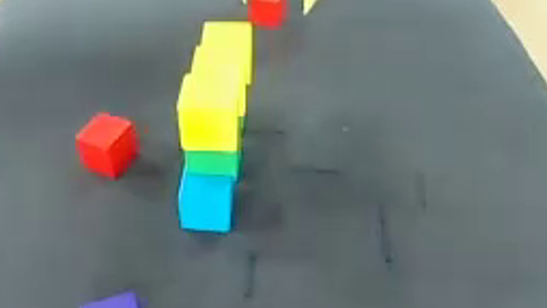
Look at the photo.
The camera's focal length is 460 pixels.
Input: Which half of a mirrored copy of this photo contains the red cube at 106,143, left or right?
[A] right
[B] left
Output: [A] right
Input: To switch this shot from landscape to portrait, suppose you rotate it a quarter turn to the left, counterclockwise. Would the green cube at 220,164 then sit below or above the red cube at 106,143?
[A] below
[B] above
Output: [B] above
